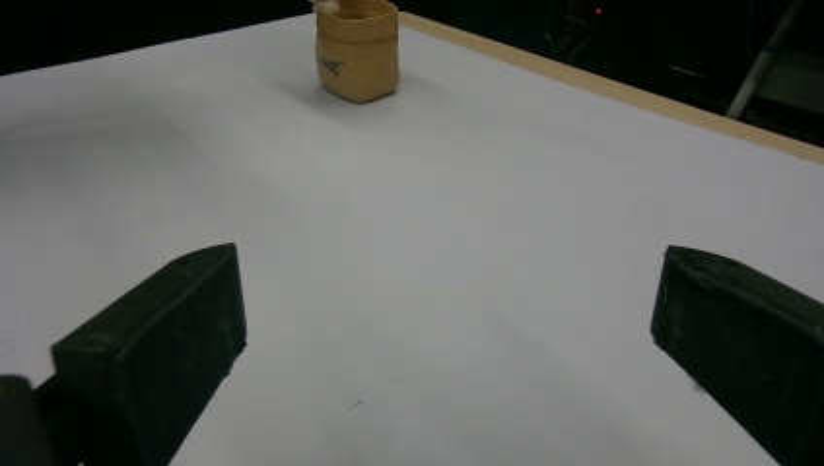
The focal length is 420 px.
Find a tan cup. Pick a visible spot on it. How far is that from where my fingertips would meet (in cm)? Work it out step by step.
Where the fingertips would meet: at (444, 257), depth ≈ 11.2 cm
Tan cup: at (356, 49), depth ≈ 36.9 cm
Forward = object depth - fingertip depth = 36.9 - 11.2 = 25.7 cm
Right of the fingertips ≈ -5.7 cm
Down from the fingertips ≈ -16.7 cm
Straight-line distance = sqrt(forward^2 + right^2 + down^2) = sqrt(25.7^2 + (-5.7)^2 + (-16.7)^2) = 31.2 cm
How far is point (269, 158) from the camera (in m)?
0.333
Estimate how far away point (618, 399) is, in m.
0.187
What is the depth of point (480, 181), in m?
0.311
